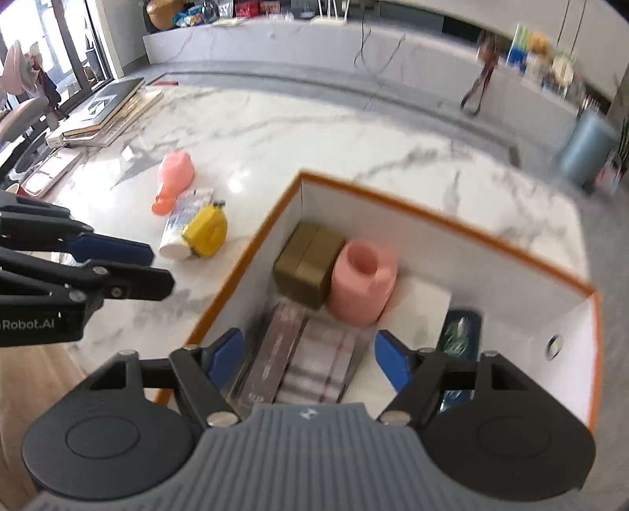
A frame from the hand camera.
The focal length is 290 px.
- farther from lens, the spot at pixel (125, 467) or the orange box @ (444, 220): the orange box @ (444, 220)
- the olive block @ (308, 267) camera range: 25.2 centimetres
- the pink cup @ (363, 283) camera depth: 23.0 centimetres
